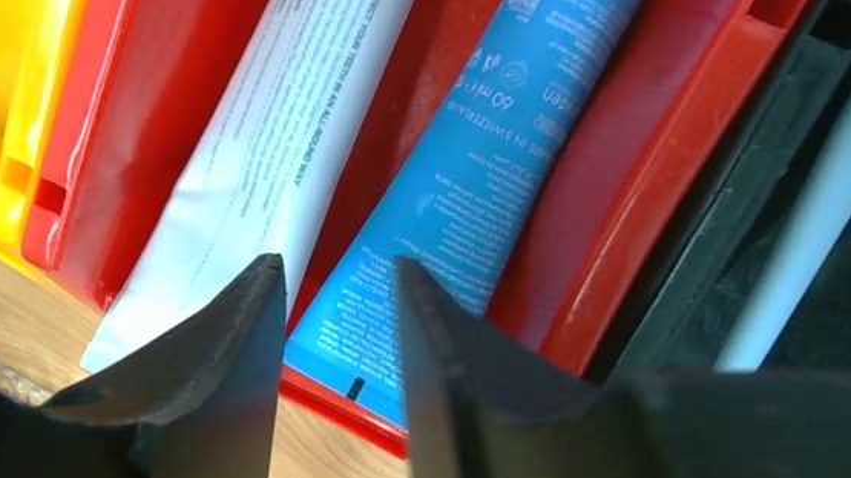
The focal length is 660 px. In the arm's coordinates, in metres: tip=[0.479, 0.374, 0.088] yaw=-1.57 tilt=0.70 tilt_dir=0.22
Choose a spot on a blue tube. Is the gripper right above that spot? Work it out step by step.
Blue tube: pixel (446, 221)
Where the gripper would land: (363, 208)
Error right in the picture ≈ 0.028 m
Error up in the picture ≈ 0.008 m
Picture right, in the arm's axes = (cos(yaw), sin(yaw)) = (cos(-1.57), sin(-1.57)) = (0.001, -1.000)
Picture up, in the arm's axes = (-sin(yaw), cos(yaw)) = (1.000, 0.001)
Move = error right × picture right + error up × picture up = 0.028 × (0.001, -1.000) + 0.008 × (1.000, 0.001) = (0.008, -0.028) m
New position = tip + move = (0.479, 0.374) + (0.008, -0.028) = (0.487, 0.346) m
Length of the move = √(0.008² + (-0.028)²) = 0.029 m
Lined up (within 0.02 m)? 0.029 ≥ 0.02, so no
